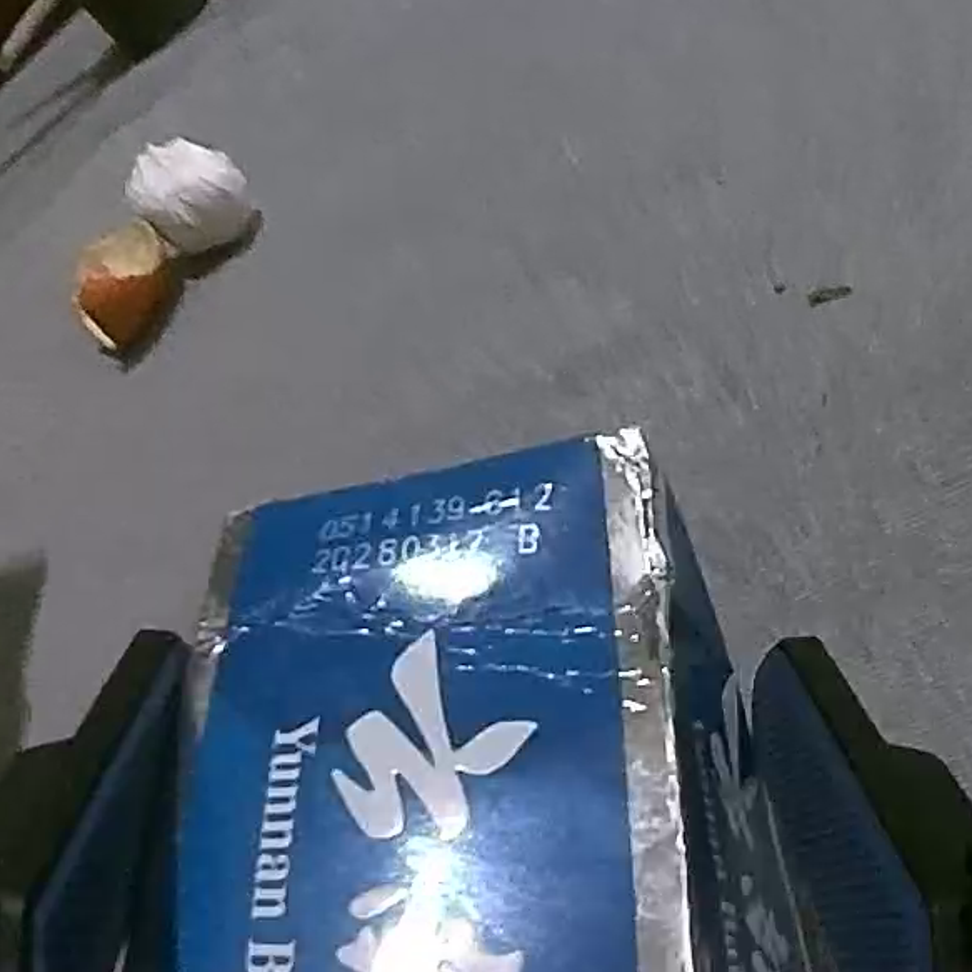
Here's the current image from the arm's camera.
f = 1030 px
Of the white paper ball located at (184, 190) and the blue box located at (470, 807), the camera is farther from the white paper ball.
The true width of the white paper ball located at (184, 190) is 3.9 cm.
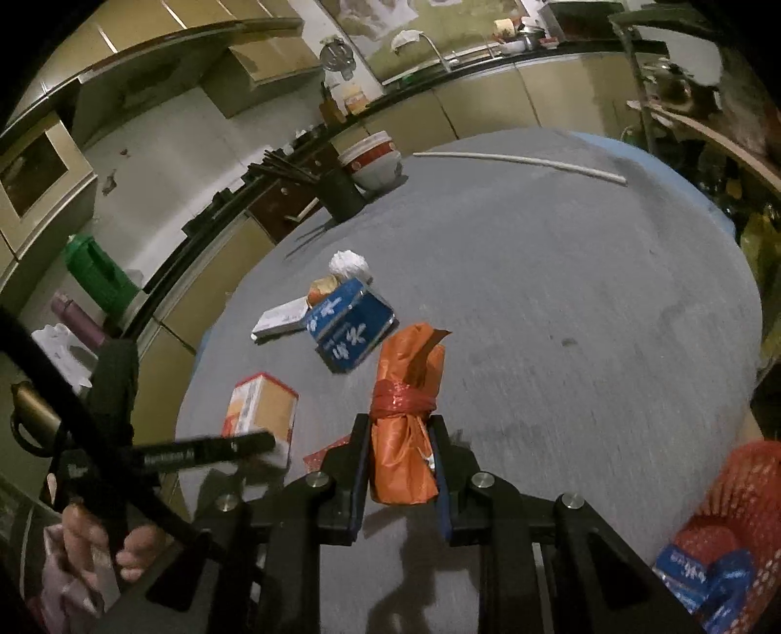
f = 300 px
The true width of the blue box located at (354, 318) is 7.2 cm.
